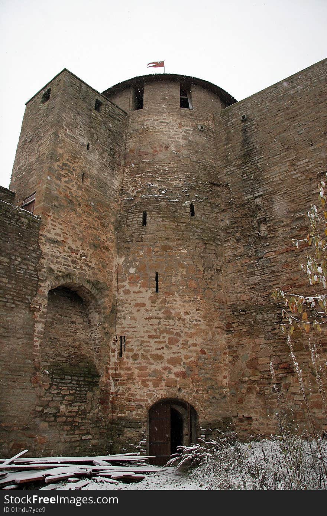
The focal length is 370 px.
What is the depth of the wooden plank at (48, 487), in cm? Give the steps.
Endpoints: (39, 489), (57, 486)
Real size ≈ 23.9 cm
Size in the image = √((57 - 39)² + (489 - 486)²) = 18 px
Distance = focal length × real size / size in the image = 370 × 23.9 / 18 = 491.3 cm
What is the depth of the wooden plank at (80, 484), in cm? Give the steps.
Endpoints: (72, 489), (90, 480)
Real size ≈ 27.1 cm
Size in the image = √((90 - 72)² + (489 - 480)²) = 20 px
Distance = focal length × real size / size in the image = 370 × 27.1 / 20 = 501.4 cm
